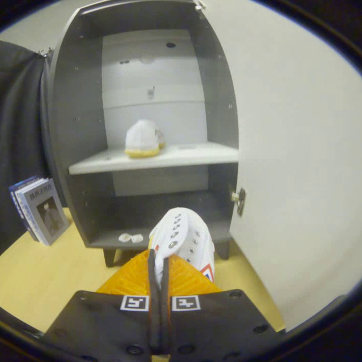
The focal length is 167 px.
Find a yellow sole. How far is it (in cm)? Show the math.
Pixel: (143, 153)
Opposite edges: (127, 154), (158, 152)
Apparent span = sqrt((158 - 127)^2 + (154 - 152)^2) = 31 px
Actual span ≈ 5.2 cm
Distance from the camera = focal length * actual span / apparent span = 167 * 5.2 / 31 = 28.0 cm
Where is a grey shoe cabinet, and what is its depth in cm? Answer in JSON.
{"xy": [75, 123], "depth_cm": 30.6}
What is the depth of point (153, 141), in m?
0.265
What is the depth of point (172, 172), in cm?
57.8
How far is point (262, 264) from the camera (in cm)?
21.0
